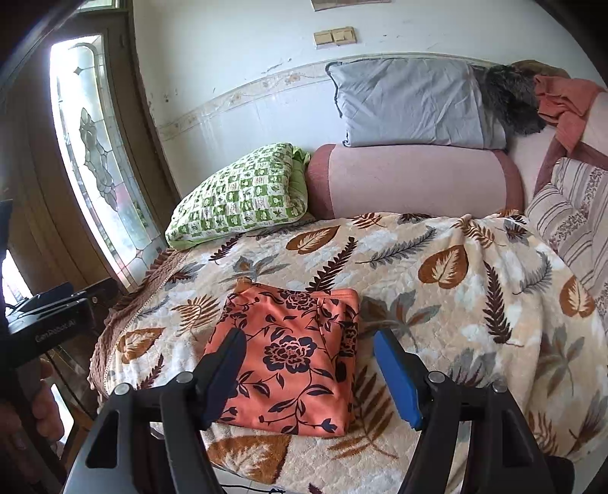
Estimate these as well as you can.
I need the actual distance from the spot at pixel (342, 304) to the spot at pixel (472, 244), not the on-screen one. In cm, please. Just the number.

39.2

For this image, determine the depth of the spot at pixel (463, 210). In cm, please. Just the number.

63.0

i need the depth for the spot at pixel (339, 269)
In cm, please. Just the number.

53.6

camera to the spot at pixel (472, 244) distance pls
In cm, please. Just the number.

48.6

